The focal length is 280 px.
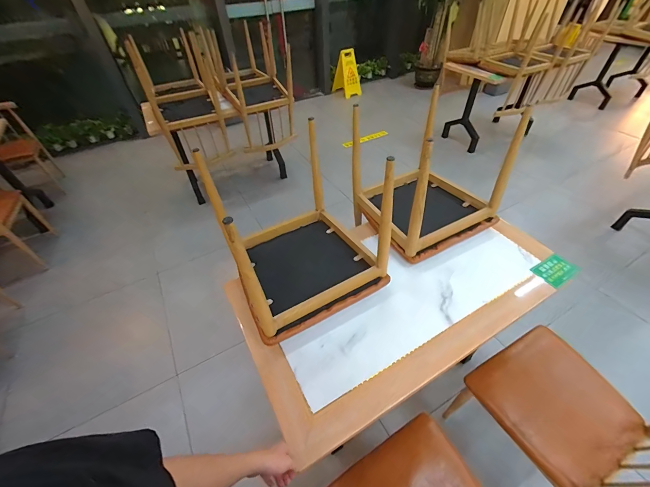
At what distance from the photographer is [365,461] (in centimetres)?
87.6

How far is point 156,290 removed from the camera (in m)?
1.839

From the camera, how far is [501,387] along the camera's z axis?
1024mm

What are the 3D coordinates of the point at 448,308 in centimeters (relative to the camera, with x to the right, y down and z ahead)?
(39.6, 21.0, 91.0)

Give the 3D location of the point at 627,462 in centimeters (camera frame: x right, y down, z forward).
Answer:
(93.8, 67.9, 87.9)

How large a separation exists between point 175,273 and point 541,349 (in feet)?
6.684

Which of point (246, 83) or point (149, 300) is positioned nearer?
point (149, 300)

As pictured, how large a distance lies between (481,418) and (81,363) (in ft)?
6.936

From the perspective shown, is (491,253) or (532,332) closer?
(491,253)

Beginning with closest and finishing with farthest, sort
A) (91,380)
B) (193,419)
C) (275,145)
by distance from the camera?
(193,419), (91,380), (275,145)

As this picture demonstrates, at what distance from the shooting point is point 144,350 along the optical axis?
1.730 metres

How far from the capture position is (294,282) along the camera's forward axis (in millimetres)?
1022

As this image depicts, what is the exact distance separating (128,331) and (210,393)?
702mm

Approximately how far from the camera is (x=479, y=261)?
40.04 inches

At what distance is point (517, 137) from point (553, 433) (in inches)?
37.64

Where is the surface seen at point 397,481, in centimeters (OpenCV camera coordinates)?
(21.2, 69.4, 82.7)

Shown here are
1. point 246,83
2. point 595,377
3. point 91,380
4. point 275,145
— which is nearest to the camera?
point 595,377

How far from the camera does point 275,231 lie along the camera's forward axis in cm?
110.5

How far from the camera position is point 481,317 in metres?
0.886

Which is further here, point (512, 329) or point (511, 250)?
point (512, 329)

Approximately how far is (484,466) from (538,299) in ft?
2.828

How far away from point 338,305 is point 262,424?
99.0cm

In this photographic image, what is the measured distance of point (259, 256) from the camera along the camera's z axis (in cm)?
106.0
